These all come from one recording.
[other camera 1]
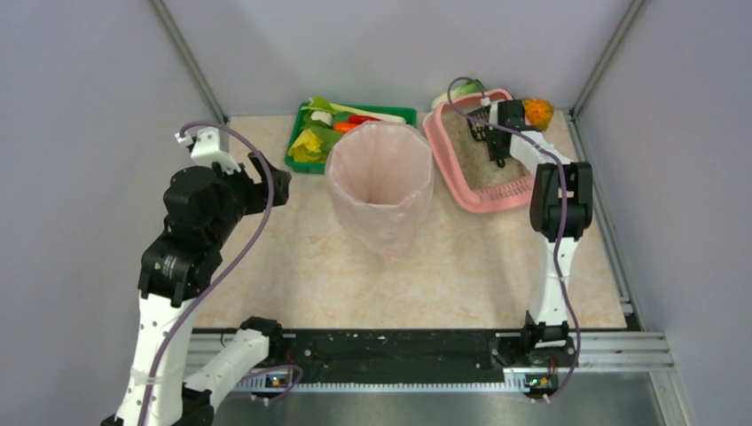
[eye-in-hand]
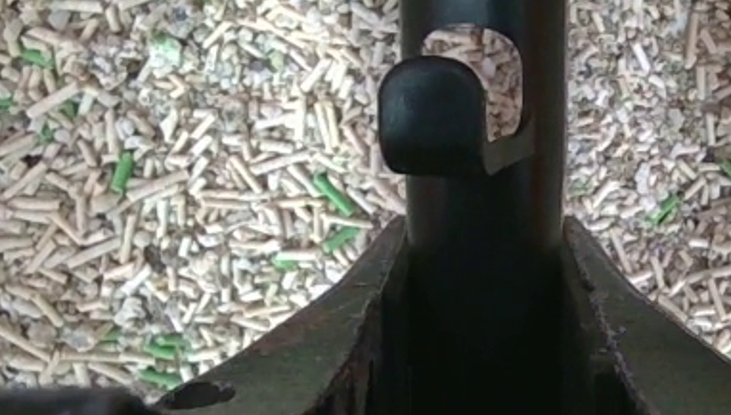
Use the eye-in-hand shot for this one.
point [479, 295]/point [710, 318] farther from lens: point [710, 318]
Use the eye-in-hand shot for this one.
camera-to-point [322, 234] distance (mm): 161
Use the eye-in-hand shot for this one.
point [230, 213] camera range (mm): 158
